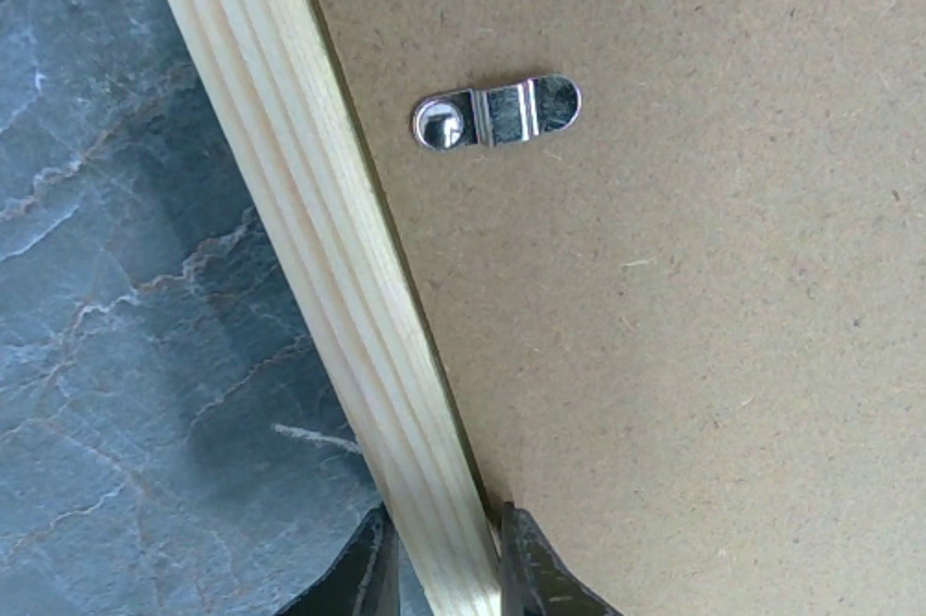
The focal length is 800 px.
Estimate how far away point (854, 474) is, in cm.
17.3
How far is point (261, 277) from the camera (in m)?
0.129
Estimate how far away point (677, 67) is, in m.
0.122
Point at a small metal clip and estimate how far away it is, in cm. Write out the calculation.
Pixel: (500, 115)
Endpoints: (414, 128), (580, 100)
Apparent size = sqrt((580 - 414)**2 + (128 - 100)**2) = 168 px
Physical size ~ 2.6 cm
Distance = focal length * physical size / apparent size = 800 * 2.6 / 168 = 12.4 cm
